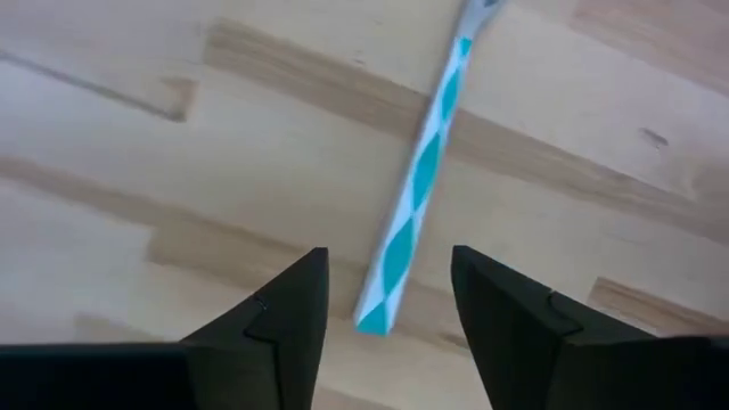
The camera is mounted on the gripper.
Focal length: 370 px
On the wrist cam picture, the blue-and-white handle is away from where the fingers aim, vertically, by 34 millimetres down.
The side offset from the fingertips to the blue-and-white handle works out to 3 millimetres to the left.
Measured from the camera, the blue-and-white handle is 152 millimetres away.
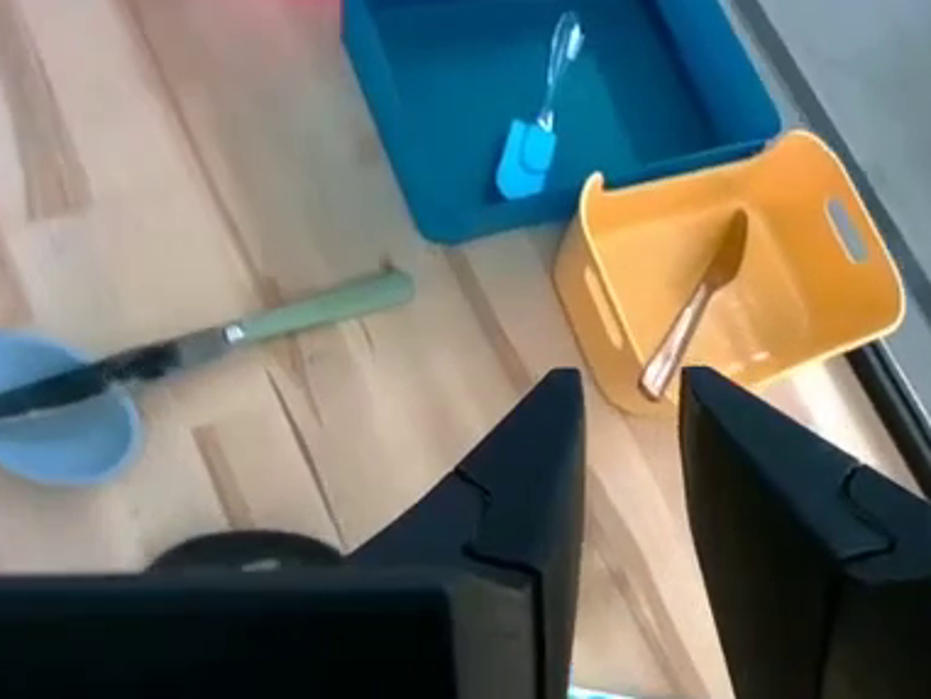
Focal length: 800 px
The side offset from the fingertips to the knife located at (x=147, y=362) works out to 212 millimetres to the left.
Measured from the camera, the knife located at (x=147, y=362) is 377 millimetres away.
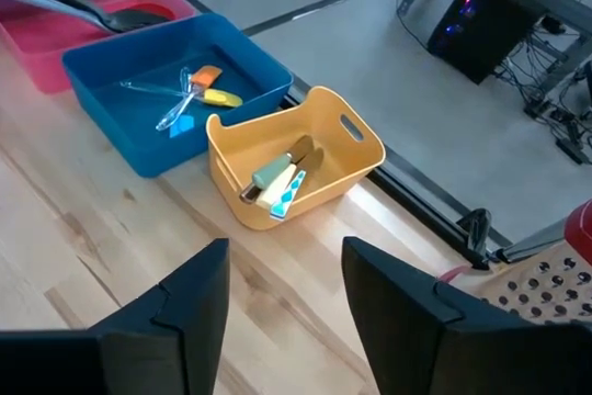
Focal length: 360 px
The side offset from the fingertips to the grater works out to 226 millimetres to the right.
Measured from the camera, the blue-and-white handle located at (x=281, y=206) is 337 millimetres away.
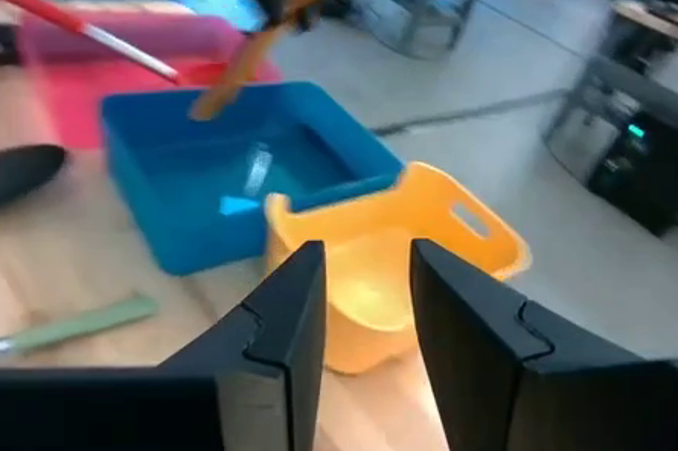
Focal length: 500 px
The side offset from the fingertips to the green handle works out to 168 millimetres to the left.
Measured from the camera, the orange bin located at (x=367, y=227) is 488 millimetres away.
